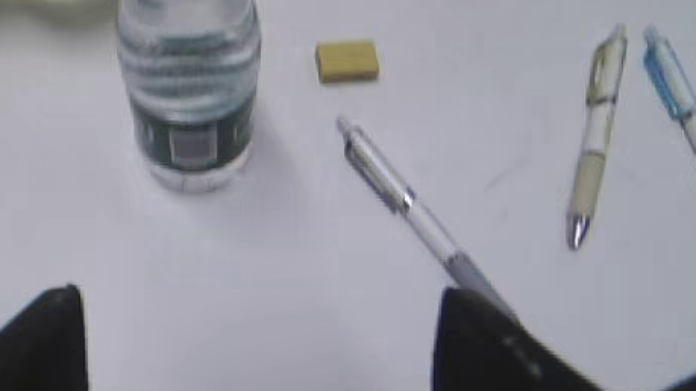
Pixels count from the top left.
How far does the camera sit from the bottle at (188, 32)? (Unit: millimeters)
Seen from the camera, the bottle at (188, 32) lies at a depth of 268 mm.

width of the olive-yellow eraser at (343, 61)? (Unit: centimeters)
A gripper closing on the olive-yellow eraser at (343, 61) needs an opening of about 2.3 cm.

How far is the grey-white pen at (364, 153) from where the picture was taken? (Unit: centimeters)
Measured from the camera, the grey-white pen at (364, 153) is 38.5 cm away.

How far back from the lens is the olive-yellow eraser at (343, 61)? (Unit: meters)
The range from the camera to the olive-yellow eraser at (343, 61) is 0.406 m.

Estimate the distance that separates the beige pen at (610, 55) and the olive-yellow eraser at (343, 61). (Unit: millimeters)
The real-world distance between the beige pen at (610, 55) and the olive-yellow eraser at (343, 61) is approximately 150 mm.

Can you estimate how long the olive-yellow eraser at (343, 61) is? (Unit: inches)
Lengthwise, the olive-yellow eraser at (343, 61) comes in at around 1.3 in.

